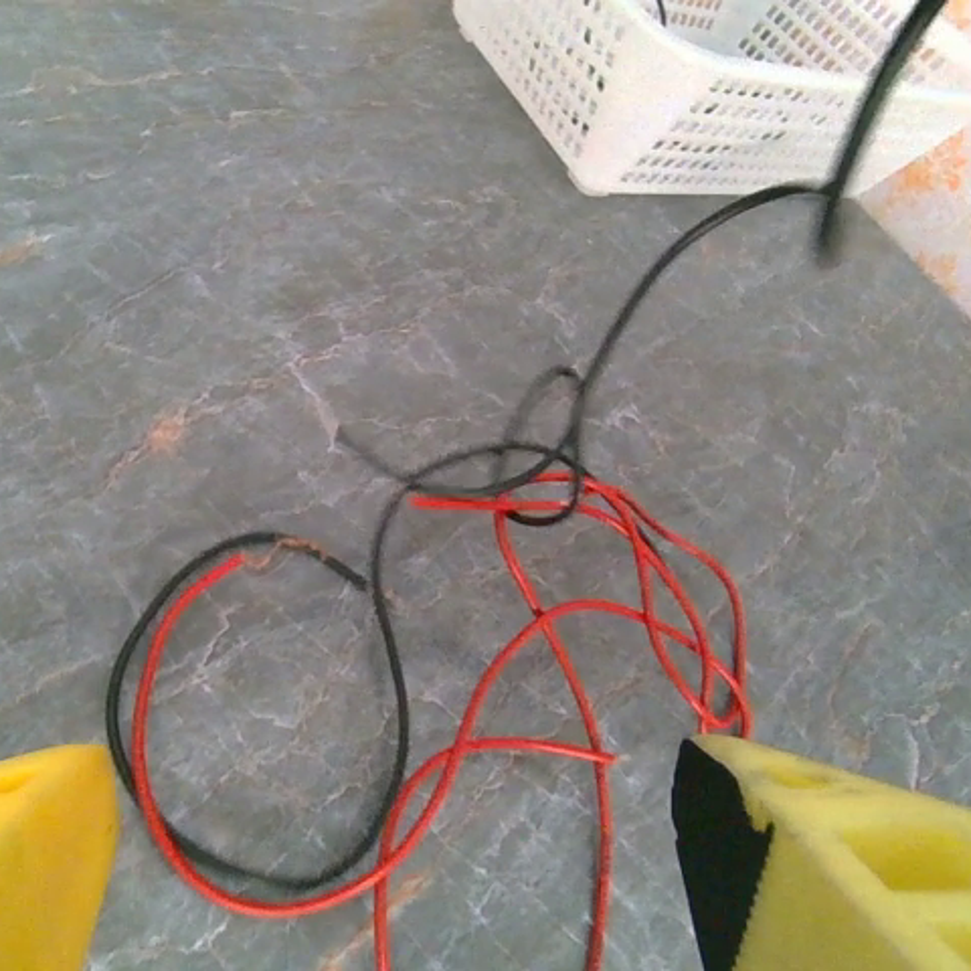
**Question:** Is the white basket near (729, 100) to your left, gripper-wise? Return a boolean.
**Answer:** False

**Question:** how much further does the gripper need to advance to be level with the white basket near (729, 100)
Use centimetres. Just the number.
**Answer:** 37.7

